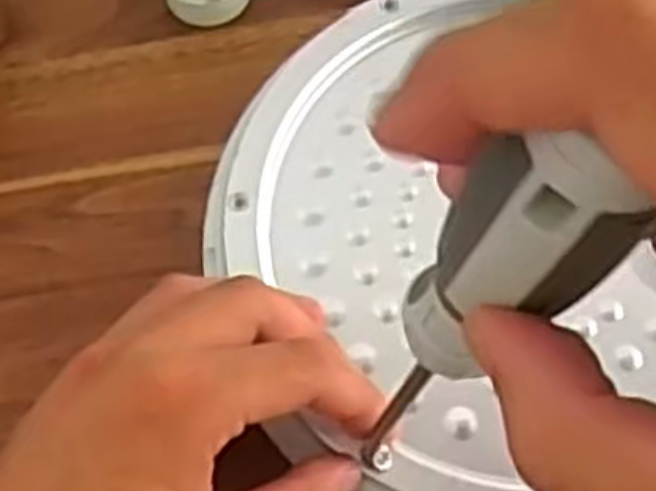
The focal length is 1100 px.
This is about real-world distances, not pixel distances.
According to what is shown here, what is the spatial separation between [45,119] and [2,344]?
0.273ft

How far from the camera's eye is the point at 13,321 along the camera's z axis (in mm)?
350

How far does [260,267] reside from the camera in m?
0.342

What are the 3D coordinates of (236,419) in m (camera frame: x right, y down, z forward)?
(-0.023, 0.043, 0.271)

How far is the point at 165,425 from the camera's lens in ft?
0.842

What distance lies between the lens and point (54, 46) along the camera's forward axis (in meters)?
0.389

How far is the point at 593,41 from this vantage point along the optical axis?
129 mm

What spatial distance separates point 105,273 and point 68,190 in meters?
0.035

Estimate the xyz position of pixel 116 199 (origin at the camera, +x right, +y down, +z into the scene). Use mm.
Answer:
(-72, -16, 369)

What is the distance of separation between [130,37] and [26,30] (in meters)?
0.038

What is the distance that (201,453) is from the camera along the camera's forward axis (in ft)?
0.866

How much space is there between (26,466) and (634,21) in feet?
0.613

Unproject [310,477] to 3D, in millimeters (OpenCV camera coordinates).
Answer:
(-5, 62, 295)

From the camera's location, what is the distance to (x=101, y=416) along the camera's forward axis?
0.258 m

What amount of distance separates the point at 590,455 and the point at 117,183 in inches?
9.51

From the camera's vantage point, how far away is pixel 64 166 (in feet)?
1.226

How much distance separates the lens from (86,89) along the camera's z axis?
38.4 centimetres
